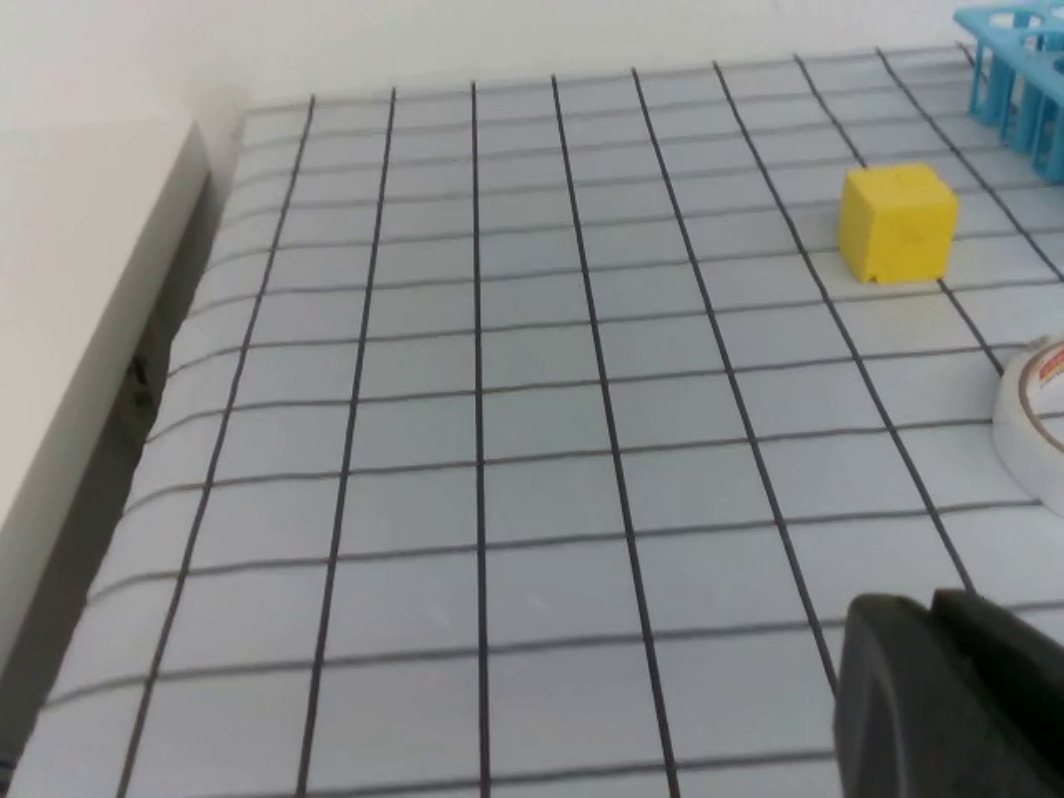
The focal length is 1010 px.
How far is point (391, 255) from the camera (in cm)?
51.9
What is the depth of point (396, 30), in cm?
66.4
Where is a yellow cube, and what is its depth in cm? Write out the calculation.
Location: (898, 221)
Edge pixels: (840, 223), (956, 223)
Size in the image = 956 − 840 = 116 px
Actual size ≈ 5.0 cm
Depth = focal length × actual size / size in the image = 1010 × 5.0 / 116 = 43.5 cm
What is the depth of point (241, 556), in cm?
35.9
